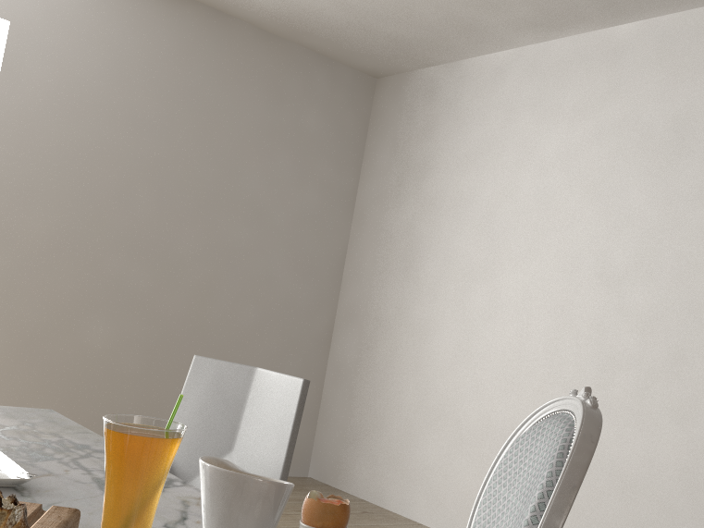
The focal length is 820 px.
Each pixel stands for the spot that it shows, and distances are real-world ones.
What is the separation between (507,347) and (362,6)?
5.67 feet

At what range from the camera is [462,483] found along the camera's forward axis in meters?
3.78

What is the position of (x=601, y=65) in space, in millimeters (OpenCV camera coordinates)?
(1101, -876, 3604)

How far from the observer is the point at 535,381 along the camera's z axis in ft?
11.7

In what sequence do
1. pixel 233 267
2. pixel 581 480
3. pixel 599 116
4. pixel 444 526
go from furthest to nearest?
pixel 233 267 → pixel 444 526 → pixel 599 116 → pixel 581 480

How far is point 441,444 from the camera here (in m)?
3.93

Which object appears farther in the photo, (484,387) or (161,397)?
(161,397)

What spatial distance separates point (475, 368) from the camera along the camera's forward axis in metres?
3.85

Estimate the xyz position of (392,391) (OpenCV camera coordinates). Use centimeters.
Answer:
(21, 67, 428)

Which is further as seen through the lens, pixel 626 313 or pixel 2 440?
pixel 626 313

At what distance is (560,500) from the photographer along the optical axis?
1.05m

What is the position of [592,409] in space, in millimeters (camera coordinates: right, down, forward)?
(349, 211, 1171)

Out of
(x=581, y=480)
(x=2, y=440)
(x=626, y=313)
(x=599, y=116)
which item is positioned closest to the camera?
(x=581, y=480)

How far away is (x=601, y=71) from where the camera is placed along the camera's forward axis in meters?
3.60

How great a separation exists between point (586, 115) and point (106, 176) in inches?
88.3

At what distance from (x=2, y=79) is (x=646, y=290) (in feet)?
9.44

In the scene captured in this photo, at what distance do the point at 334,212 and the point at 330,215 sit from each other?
4 centimetres

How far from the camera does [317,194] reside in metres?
4.69

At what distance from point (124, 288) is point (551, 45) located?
235cm

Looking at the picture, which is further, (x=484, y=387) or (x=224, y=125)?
(x=224, y=125)

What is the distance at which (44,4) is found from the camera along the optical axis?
12.4ft

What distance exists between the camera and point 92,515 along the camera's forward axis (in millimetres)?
998

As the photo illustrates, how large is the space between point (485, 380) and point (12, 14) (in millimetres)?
2665
